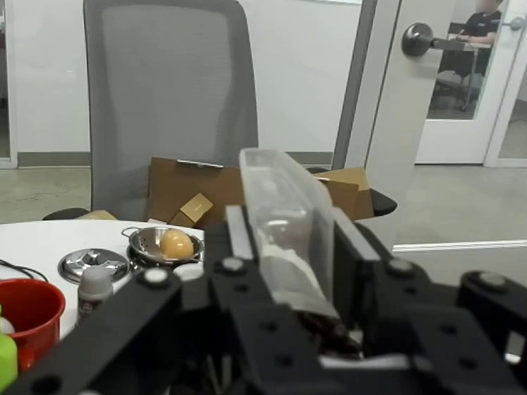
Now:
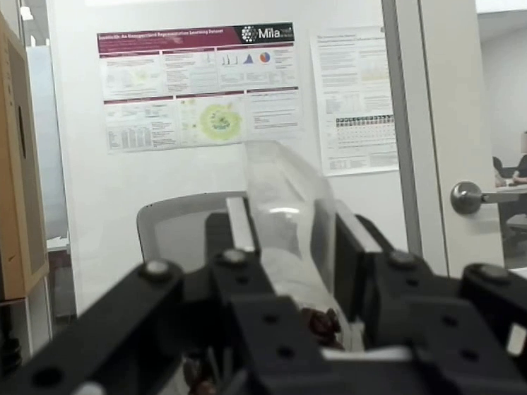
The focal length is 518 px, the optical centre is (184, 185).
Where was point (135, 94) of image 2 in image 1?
out of view
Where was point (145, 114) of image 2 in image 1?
out of view
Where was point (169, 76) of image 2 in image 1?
out of view
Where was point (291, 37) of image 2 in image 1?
out of view
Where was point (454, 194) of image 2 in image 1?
[407, 34]
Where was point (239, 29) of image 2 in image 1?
out of view
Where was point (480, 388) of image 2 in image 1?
on the gripper
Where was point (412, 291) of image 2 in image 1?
on the gripper
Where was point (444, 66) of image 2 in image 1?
out of view
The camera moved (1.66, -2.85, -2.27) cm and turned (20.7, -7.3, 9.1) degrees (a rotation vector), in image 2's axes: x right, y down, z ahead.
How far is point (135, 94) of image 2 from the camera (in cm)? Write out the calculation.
Same point in image 1: out of view, so can't triangulate
Estimated depth: about 268.5 cm
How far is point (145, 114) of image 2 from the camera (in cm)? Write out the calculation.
Same point in image 1: out of view, so can't triangulate
Estimated depth: about 269.3 cm
